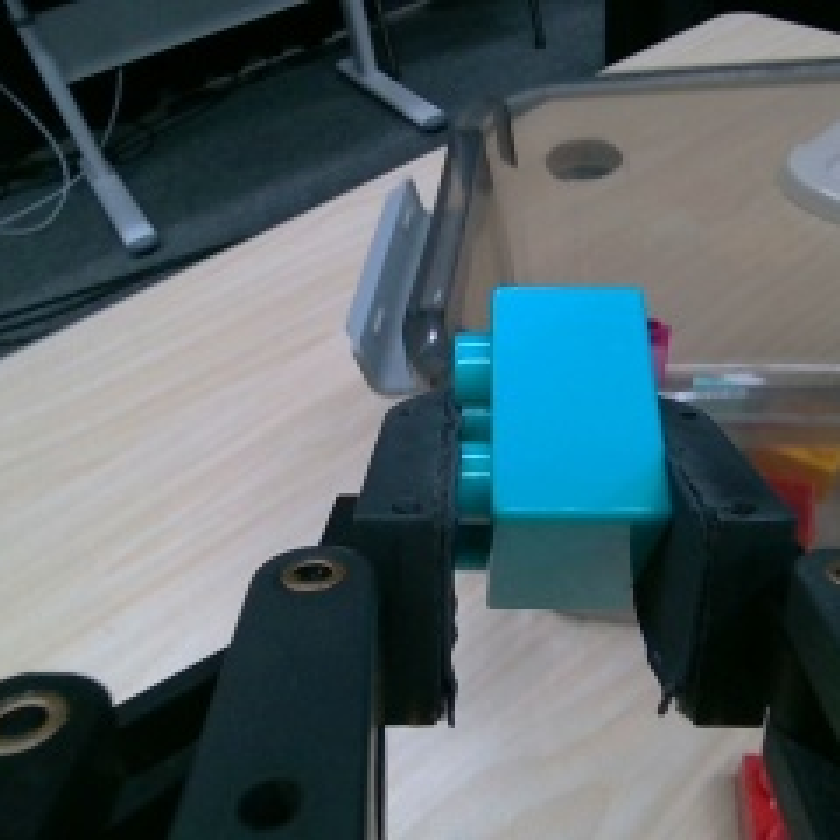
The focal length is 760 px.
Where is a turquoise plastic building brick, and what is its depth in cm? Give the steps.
Location: (554, 379)
Opposite edges: (462, 451), (661, 444)
Size in the image = sqrt((661 - 462)^2 + (451 - 444)^2) = 199 px
Actual size ≈ 2.4 cm
Depth = focal length * actual size / size in the image = 760 * 2.4 / 199 = 9.2 cm
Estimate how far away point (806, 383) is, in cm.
32.6
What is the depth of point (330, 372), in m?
0.370
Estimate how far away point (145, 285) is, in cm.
154.5
